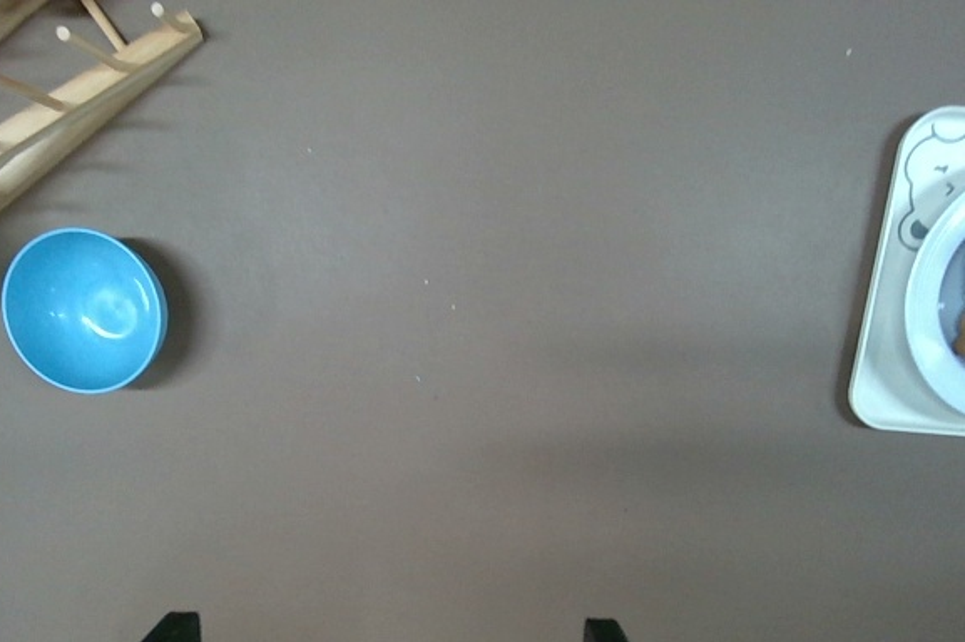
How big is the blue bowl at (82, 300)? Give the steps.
True span: about 13.1 cm
Opposite edges: (28, 363), (135, 256)
Apparent span = sqrt((135 - 28)^2 + (363 - 256)^2) = 151 px
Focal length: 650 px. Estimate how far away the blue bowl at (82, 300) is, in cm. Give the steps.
Depth = focal length * true span / apparent span = 650 * 13.1 / 151 = 56.4 cm
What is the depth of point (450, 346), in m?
0.575
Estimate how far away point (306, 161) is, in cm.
55.0
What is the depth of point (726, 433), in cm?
58.0
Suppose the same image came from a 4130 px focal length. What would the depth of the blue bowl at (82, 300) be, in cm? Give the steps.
Depth = focal length * true span / apparent span = 4130 * 13.1 / 151 = 358.3 cm
